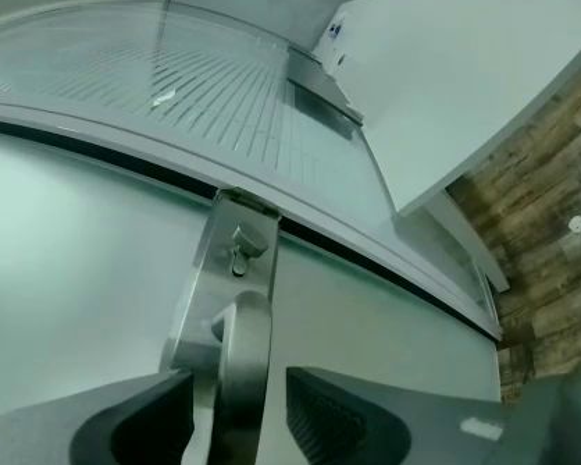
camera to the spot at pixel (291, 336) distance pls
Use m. 0.177 m
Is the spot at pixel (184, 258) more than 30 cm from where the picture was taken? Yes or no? no
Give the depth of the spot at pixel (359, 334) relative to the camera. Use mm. 228 mm
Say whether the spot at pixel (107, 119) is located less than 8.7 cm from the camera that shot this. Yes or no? no
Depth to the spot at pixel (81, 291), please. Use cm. 9.5 cm
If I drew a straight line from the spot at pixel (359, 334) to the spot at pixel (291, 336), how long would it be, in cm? 9.8 cm
